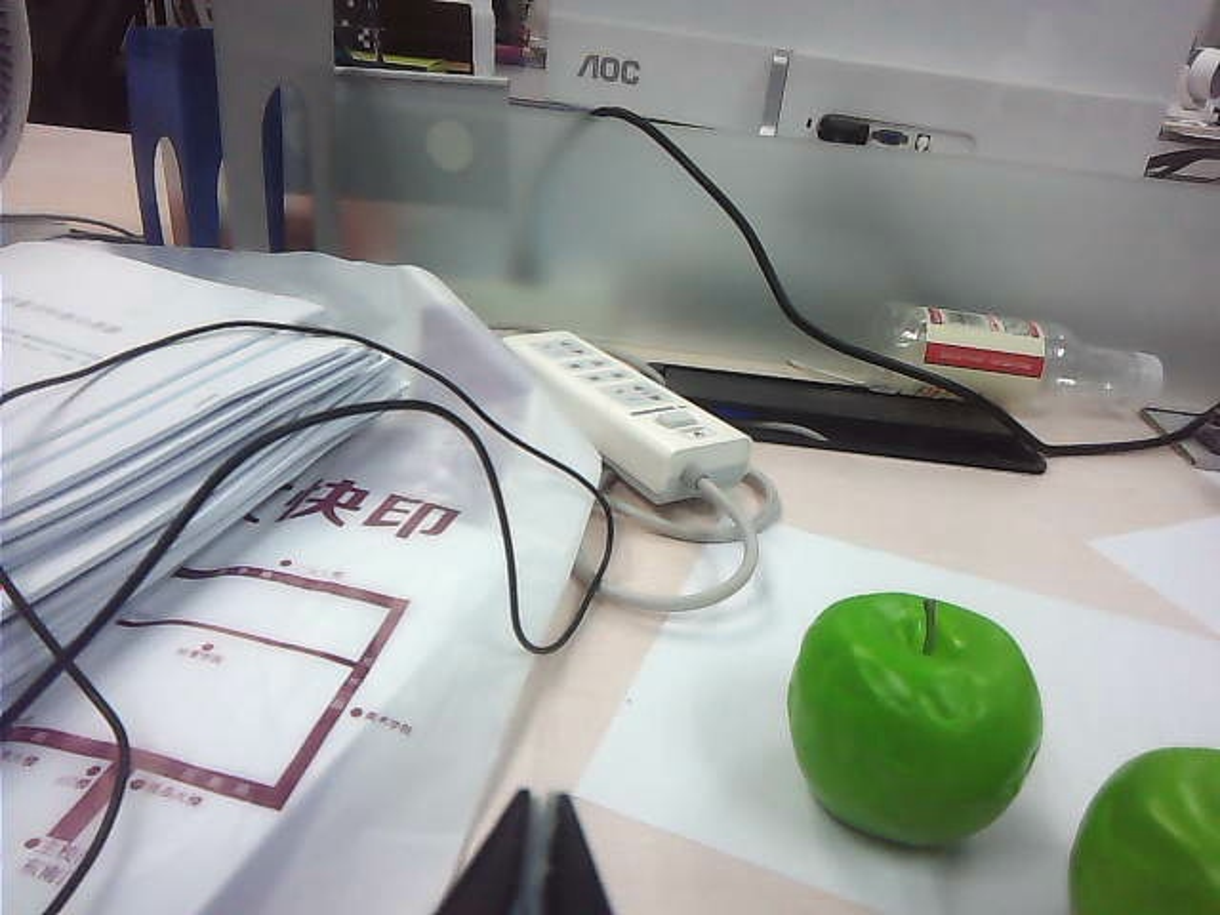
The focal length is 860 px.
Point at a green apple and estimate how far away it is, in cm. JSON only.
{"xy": [912, 694], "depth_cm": 25.9}
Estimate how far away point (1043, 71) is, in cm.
70.2
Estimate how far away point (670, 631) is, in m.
0.376
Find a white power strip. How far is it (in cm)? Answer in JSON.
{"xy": [662, 443], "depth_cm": 44.1}
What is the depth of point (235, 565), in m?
0.336
